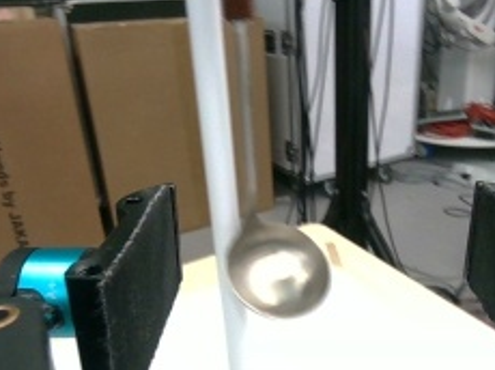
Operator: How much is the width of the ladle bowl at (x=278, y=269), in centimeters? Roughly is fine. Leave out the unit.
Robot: 7
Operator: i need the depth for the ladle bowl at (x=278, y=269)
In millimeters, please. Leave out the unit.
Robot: 297
